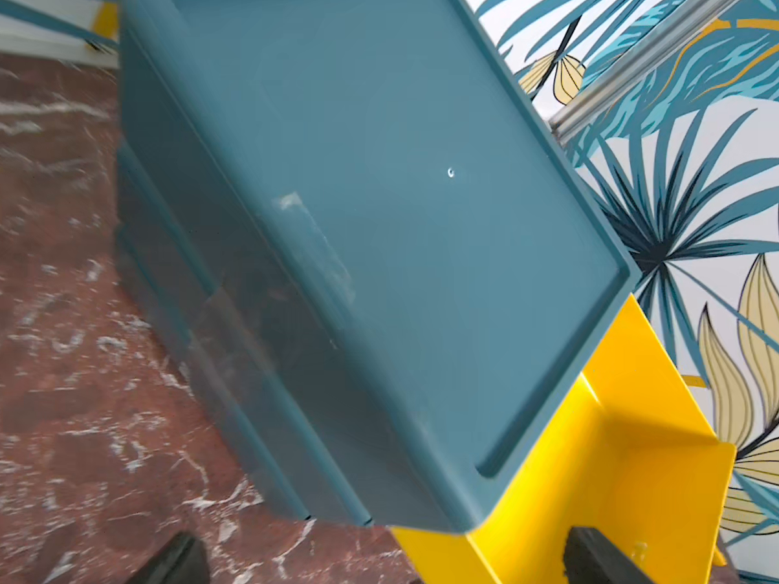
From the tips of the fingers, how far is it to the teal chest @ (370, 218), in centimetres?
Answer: I'd put it at 10.6cm.
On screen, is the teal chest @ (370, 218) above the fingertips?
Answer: Yes.
